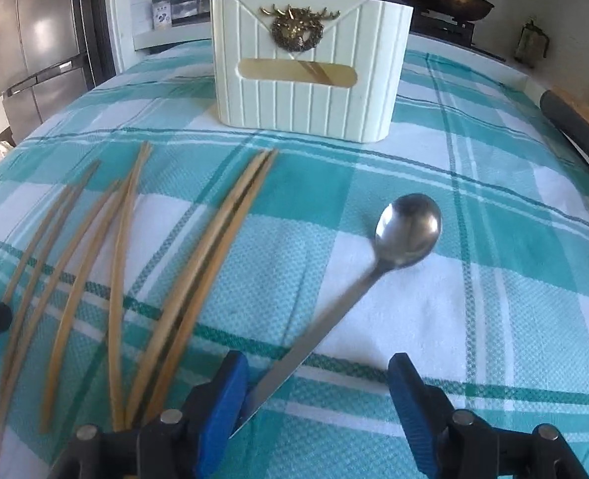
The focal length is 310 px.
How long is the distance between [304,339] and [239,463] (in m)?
0.060

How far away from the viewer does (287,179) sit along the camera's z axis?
20.6 cm

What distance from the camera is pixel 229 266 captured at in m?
0.155

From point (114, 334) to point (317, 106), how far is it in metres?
0.214

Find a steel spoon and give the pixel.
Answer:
(400, 235)

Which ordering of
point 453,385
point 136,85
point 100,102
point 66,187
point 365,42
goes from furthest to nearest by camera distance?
point 136,85 > point 100,102 > point 66,187 > point 365,42 > point 453,385

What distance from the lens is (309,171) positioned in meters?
0.213

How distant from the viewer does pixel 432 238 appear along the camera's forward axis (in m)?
0.146

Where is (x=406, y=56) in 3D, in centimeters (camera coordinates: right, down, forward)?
(22.5, -39.6, 53.2)

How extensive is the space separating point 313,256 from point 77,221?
0.174 metres

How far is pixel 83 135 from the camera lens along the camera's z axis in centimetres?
29.0

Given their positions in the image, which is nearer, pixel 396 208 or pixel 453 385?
pixel 453 385

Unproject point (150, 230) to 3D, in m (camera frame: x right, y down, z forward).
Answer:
(-0.089, -0.007, 0.173)

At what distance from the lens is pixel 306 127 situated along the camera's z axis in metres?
0.248

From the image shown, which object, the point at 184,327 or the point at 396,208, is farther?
the point at 396,208

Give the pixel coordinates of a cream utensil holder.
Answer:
(312, 71)

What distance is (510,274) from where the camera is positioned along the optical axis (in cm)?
15.2

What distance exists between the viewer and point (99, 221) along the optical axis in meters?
0.181

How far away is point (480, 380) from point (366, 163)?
169 millimetres
